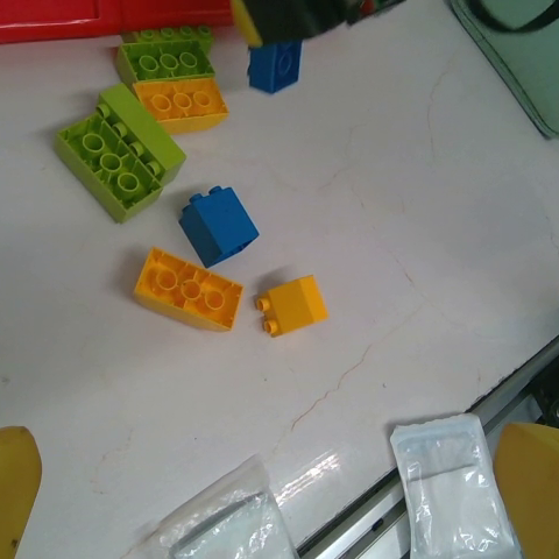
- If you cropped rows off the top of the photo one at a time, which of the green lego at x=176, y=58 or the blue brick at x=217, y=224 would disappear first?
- The green lego
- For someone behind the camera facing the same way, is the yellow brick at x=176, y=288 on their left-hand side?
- Yes
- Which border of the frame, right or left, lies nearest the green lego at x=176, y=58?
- Left
